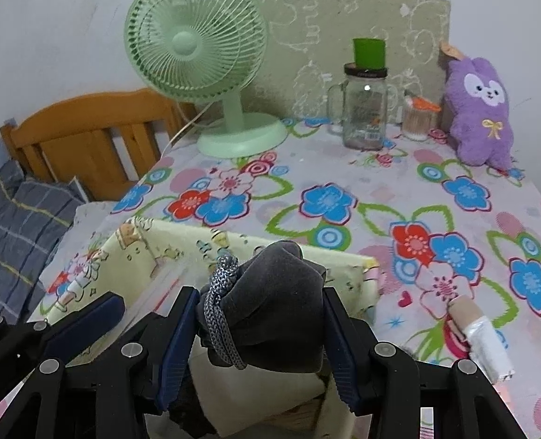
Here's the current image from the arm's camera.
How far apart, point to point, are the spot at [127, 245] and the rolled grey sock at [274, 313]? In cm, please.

16.4

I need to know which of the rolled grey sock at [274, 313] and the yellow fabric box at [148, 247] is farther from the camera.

yellow fabric box

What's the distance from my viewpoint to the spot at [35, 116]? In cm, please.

69.9

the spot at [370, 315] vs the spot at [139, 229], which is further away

spot at [139, 229]

